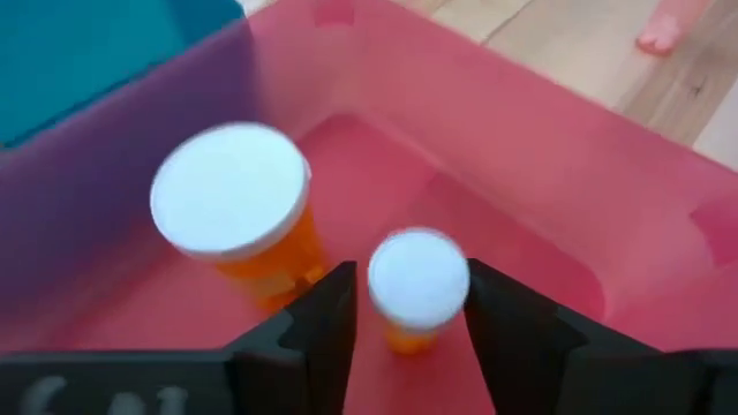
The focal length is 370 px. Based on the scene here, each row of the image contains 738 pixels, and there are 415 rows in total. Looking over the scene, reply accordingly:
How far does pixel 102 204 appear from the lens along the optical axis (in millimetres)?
150

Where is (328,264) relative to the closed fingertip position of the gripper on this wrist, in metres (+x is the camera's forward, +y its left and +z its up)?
(0.060, 0.030, -0.005)

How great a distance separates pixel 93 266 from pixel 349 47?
0.156 metres

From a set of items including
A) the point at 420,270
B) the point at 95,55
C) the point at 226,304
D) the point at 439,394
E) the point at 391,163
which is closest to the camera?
the point at 420,270

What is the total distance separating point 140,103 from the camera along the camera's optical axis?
13.8cm

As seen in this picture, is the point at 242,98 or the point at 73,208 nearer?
the point at 73,208

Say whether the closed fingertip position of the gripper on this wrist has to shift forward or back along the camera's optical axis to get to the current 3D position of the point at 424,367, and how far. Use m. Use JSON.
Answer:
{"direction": "forward", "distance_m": 0.036}

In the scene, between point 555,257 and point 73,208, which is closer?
point 73,208

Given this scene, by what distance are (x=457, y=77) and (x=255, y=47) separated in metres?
0.088

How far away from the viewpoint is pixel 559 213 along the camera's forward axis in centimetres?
16.6

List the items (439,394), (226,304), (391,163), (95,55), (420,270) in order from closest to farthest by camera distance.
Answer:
(420,270) → (439,394) → (226,304) → (391,163) → (95,55)

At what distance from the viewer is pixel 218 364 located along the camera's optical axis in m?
0.035

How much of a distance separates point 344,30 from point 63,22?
0.160m

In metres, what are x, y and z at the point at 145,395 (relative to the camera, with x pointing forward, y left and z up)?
(0.037, 0.022, -0.018)

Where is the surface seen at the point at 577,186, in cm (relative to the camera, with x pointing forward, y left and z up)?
(15.2, -8.4, 1.0)

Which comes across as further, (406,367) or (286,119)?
(286,119)

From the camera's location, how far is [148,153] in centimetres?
15.2

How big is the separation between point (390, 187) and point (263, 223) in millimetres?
98

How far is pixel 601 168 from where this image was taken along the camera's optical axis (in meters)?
0.140

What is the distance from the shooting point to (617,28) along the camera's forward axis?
0.249 meters

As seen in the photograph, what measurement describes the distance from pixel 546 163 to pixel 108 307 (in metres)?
0.200

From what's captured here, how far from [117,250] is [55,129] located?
0.062m

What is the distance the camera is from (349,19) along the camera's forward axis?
0.174 m

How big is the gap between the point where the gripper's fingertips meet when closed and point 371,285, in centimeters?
1.7

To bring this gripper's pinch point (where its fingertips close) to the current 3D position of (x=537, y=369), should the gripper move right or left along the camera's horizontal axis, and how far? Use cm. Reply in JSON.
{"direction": "right", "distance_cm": 1.8}

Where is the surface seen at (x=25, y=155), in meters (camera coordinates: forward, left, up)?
(0.121, 0.114, 0.018)

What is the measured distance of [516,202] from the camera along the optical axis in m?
0.179
